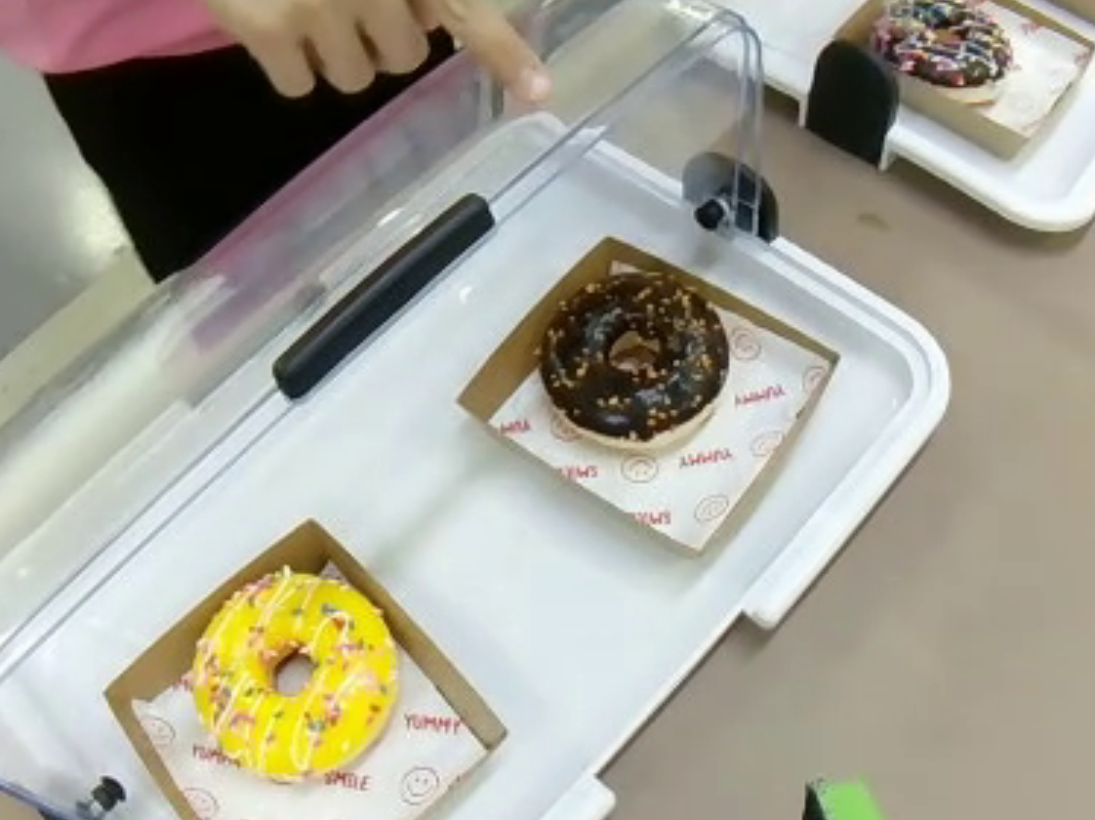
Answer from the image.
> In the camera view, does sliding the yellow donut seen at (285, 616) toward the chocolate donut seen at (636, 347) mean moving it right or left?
Right.
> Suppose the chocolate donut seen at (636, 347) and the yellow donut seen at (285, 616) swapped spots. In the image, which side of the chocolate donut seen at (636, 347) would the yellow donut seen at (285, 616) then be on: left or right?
Right.
